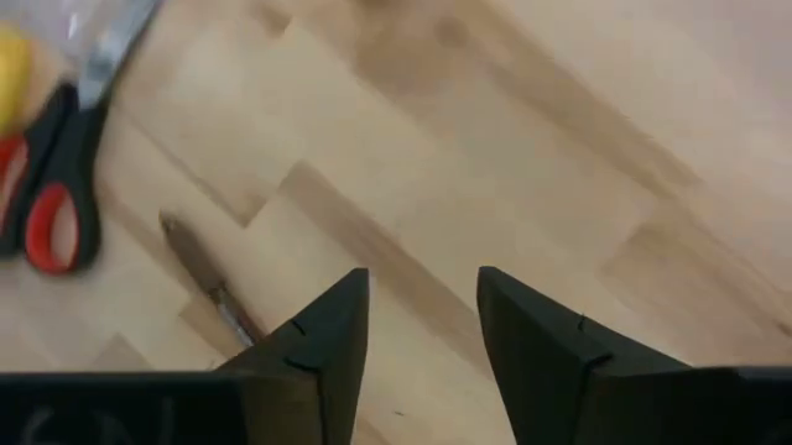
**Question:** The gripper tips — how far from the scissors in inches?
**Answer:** 8.1 inches.

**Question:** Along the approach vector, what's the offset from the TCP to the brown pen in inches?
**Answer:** 3.2 inches.

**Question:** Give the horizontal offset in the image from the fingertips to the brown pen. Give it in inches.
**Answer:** Left: 4.3 inches.

